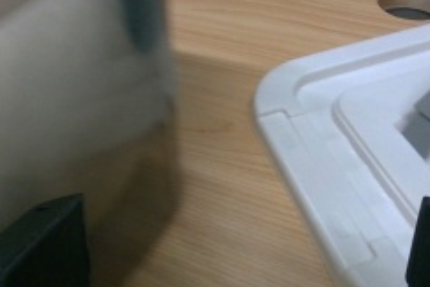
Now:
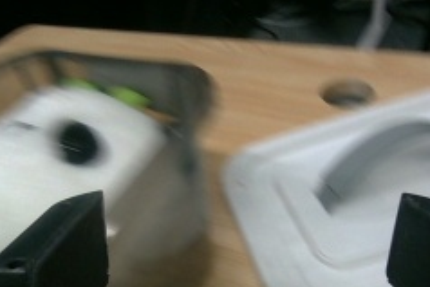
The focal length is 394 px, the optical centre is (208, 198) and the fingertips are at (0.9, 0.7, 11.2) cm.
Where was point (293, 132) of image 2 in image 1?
[354, 44]
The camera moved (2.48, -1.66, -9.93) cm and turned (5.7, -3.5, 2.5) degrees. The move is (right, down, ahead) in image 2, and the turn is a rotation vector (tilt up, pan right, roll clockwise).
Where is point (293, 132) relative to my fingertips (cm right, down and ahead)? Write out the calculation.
Same point in image 1: (354, 44)
Lens distortion: small
With the camera's turn undone = (354, 44) rotated by (-5.7, 3.5, -2.5) degrees = (370, 78)
Parallax in x = 370 - 293 = 77 px
Pixels from centre = 370 - 208 = 162 px
Depth = (focal length × move right - pixels from centre × move ahead) / parallax = (394 × 2.48 - 162 × (-9.93)) / 77 = (977.12 - (-1608.66)) / 77 = 2585.78 / 77 = 33.6 cm
Right of the camera = (x - centre x) × depth / focal length = (293 - 208) × 33.6 / 394 = 7.2 cm
Down from the camera = (y - centre y) × depth / focal length = (132 - 198) × 33.6 / 394 = -5.6 cm
Offset = (right, down, depth) - fingertips = (7.2, -5.6, 33.6) - (0.9, 0.7, 11.2) = (6.3, -6.3, 22.4) cm
Between the fingers? no
